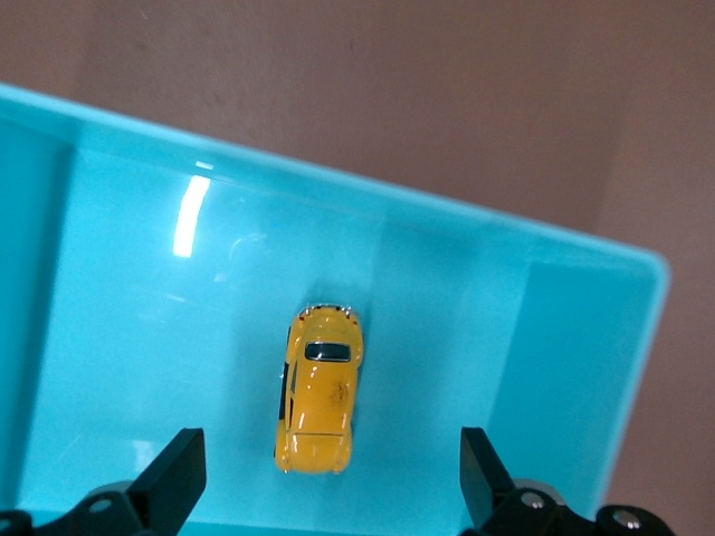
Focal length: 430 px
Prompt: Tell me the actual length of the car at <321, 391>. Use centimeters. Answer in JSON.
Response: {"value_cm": 9.3}

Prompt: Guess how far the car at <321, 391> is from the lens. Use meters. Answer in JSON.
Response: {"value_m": 0.233}

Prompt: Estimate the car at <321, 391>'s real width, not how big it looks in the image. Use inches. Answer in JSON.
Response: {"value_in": 1.6}

